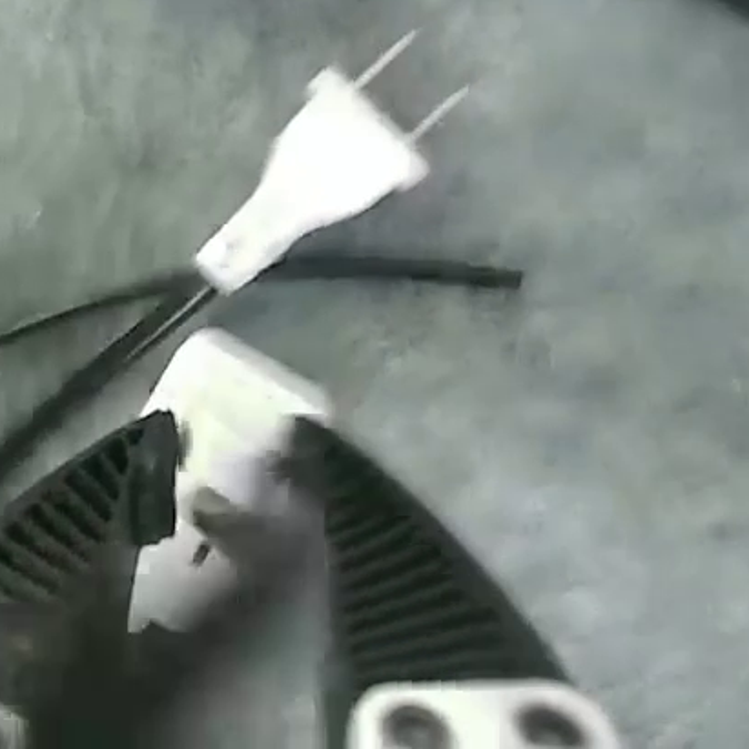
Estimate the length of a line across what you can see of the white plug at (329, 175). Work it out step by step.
Real size ≈ 1.9 cm
Edges: (295, 117), (354, 216)
Apparent size = √((354 − 295)² + (216 − 117)²) = 115 px
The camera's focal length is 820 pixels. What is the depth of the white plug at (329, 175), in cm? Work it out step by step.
Distance from the camera = focal length × real size / apparent size = 820 × 1.9 / 115 = 13.5 cm
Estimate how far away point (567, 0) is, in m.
0.138
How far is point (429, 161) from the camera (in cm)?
14.3
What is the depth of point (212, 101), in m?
0.144
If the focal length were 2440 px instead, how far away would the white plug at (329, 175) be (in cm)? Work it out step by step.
Distance from the camera = focal length × real size / apparent size = 2440 × 1.9 / 115 = 40.3 cm
